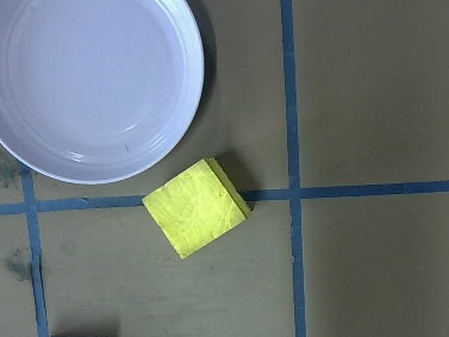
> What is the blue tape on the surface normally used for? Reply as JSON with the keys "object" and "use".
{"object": "blue tape", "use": "marking or masking off areas of a surface"}
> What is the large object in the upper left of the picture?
It is a round white plate.
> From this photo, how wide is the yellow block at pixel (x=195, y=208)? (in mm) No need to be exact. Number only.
69
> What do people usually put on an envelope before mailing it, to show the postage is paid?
A postage stamp
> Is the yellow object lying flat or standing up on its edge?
The yellow object is lying flat.
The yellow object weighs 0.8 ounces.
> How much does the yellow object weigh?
The yellow object weighs 0.8 ounces.
